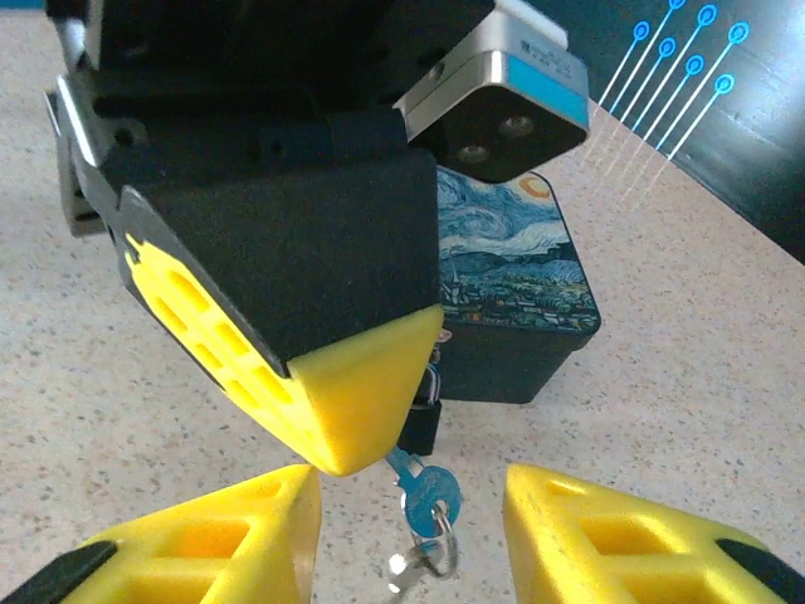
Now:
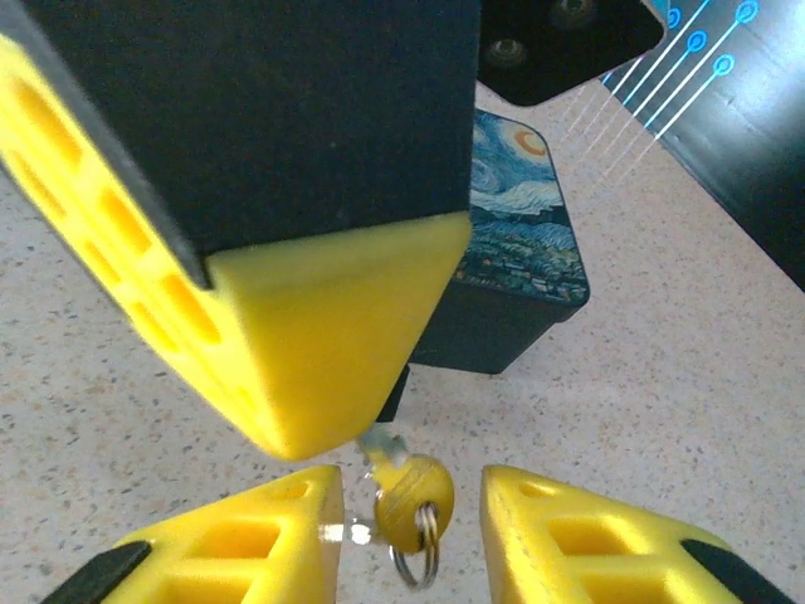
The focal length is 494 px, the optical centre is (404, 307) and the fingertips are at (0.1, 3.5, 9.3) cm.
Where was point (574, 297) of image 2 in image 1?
[585, 326]
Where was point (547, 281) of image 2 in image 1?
[558, 314]
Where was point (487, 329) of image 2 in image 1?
[509, 362]
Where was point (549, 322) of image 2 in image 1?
[566, 351]
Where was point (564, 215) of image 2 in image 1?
[571, 251]
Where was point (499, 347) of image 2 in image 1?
[524, 378]
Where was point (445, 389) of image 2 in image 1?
[478, 421]
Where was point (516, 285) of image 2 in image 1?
[529, 320]
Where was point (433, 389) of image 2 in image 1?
[466, 422]
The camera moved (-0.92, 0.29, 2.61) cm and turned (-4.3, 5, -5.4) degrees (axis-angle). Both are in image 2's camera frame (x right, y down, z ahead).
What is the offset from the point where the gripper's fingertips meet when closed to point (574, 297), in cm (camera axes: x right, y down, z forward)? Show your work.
Match in image 1: (585, 326)
Lens distortion: small
Without the rotation = (585, 326) rotated by (4.3, -5, 5.4) degrees = (537, 303)
Shift in x = 537 - 574 = -37 px
Pixels from centre = 537 - 404 = 133 px
Depth = (focal length · move right - pixels from centre · move ahead) / shift = (494 · (-0.92) - 133 · 2.61) / (-37) = (-454.48 - 347.13) / (-37) = -801.61 / (-37) = 21.7 cm
Right of the camera = (x - centre x) · depth / focal length = (574 - 404) · 21.7 / 494 = 7.5 cm
Down from the camera = (y - centre y) · depth / focal length = (297 - 307) · 21.7 / 494 = -0.4 cm
Offset = (right, down, depth) - fingertips = (7.5, -0.4, 21.7) - (0.1, 3.5, 9.3) = (7.4, -3.9, 12.4) cm
Between the fingers? no
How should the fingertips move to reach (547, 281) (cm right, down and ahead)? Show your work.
Match in image 1: (558, 314)
Lens distortion: small
Without the rotation = (558, 314) rotated by (4.3, -5, 5.4) degrees = (512, 289)
Shift in x = 512 - 547 = -35 px
Pixels from centre = 512 - 404 = 108 px
Depth = (focal length · move right - pixels from centre · move ahead) / shift = (494 · (-0.92) - 108 · 2.61) / (-35) = (-454.48 - 281.88) / (-35) = -736.36 / (-35) = 21.0 cm
Right of the camera = (x - centre x) · depth / focal length = (547 - 404) · 21.0 / 494 = 6.1 cm
Down from the camera = (y - centre y) · depth / focal length = (281 - 307) · 21.0 / 494 = -1.1 cm
Offset = (right, down, depth) - fingertips = (6.1, -1.1, 21.0) - (0.1, 3.5, 9.3) = (6.0, -4.6, 11.7) cm
Between the fingers? no
